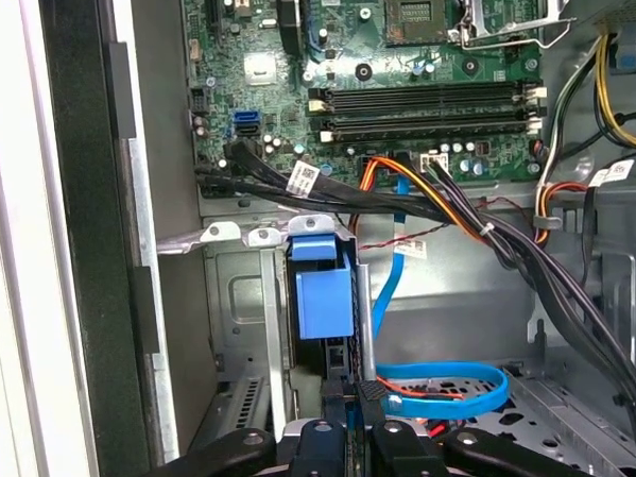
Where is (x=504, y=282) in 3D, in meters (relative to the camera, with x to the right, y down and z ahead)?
(0.146, 0.034, 0.325)

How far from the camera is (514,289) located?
1.068ft

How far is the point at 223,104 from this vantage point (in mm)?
291

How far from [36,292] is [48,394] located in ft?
0.266

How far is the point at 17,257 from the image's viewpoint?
31.8 cm

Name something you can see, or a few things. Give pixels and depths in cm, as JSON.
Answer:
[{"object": "metal drive cage", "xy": [236, 297], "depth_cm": 32.0}, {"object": "motherboard", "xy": [411, 73], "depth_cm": 29.2}, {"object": "disk", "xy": [324, 297], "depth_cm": 16.2}]

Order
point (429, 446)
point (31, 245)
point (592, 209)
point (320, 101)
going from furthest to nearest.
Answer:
point (31, 245), point (320, 101), point (592, 209), point (429, 446)

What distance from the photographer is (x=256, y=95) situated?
0.956ft

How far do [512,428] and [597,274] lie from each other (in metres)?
0.106

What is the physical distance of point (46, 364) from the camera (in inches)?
12.85

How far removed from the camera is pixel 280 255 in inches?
6.51

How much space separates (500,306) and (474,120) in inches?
5.68

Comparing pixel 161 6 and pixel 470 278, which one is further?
pixel 470 278

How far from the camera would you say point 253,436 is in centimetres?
10.9

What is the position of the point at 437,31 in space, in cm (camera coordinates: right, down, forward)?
(8.3, -14.3, 28.8)

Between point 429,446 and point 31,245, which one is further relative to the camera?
point 31,245

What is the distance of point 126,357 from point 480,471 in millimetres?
116

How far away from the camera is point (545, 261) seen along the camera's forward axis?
235 mm
